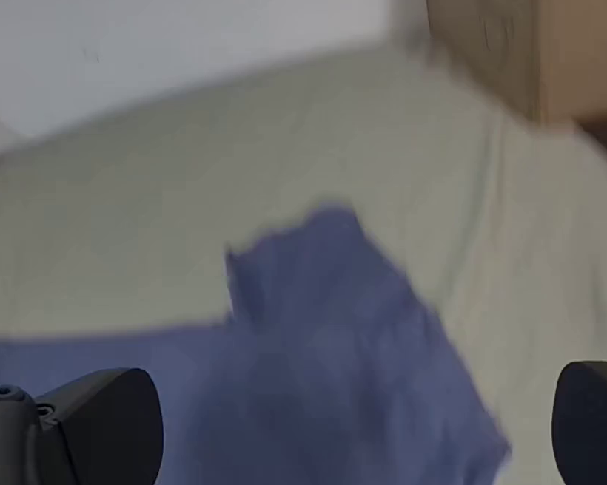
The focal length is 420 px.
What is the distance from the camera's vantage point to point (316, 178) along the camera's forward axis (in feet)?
1.91

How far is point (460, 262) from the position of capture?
408mm

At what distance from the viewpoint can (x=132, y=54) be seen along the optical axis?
1020mm

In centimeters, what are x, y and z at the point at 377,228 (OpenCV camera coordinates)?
(8.5, -1.6, 48.0)

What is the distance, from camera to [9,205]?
81.2 cm

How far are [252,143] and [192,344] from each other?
401 mm

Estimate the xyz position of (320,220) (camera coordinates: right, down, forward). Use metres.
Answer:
(0.020, -0.026, 0.514)

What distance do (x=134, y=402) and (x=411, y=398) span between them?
273mm

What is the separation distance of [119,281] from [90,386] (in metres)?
0.48

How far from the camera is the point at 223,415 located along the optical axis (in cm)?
35.3

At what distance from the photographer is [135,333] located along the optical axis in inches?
17.62

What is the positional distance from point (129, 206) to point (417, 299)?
486 mm

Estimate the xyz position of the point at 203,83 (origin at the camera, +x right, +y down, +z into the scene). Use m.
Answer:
(-0.274, -0.415, 1.053)

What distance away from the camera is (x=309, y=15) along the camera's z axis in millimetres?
981

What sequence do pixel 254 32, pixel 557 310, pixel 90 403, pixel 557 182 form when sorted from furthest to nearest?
1. pixel 254 32
2. pixel 557 182
3. pixel 557 310
4. pixel 90 403

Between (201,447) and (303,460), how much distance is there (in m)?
0.09

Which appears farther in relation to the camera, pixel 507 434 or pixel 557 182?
pixel 557 182

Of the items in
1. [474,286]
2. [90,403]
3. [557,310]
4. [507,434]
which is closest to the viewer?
[90,403]

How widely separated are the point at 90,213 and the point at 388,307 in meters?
0.54

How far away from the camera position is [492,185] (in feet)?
1.58

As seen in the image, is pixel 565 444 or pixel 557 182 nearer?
pixel 565 444

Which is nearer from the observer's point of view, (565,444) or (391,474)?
(565,444)

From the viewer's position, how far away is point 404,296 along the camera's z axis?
399 mm
